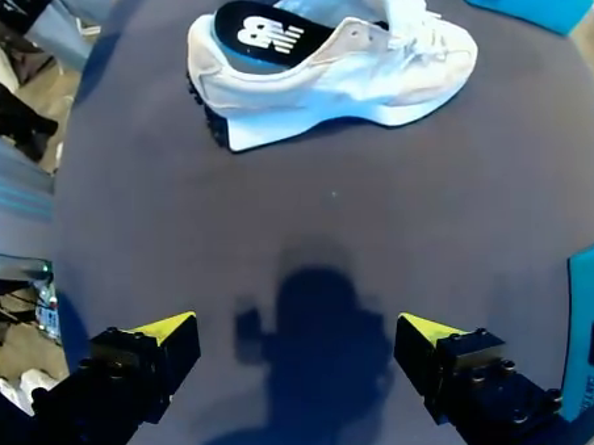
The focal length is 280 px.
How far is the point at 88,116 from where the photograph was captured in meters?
0.285

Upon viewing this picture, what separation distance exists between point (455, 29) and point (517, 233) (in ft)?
0.735

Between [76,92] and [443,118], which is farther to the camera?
[76,92]

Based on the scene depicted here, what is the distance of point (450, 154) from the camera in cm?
24.1

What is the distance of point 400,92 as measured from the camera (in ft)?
0.682

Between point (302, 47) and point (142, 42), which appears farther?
point (142, 42)

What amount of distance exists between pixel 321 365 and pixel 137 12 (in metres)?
0.588

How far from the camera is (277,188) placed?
24.8 centimetres

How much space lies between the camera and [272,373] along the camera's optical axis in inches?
8.74

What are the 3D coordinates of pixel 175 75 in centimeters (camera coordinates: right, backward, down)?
(-14.9, -28.0, -17.9)

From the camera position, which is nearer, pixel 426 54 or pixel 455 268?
pixel 426 54

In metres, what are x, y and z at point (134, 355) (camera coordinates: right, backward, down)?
(-0.045, -0.060, 0.037)

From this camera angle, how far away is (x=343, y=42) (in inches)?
6.06

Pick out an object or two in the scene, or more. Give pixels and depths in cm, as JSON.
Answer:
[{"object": "shoe", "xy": [333, 46], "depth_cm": 15.6}, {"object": "dark insole", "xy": [260, 33], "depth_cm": 17.2}]

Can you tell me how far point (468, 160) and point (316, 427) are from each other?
0.303 meters

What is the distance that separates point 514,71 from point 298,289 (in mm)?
402

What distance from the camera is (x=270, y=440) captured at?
210 millimetres

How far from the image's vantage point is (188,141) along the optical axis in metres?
0.263
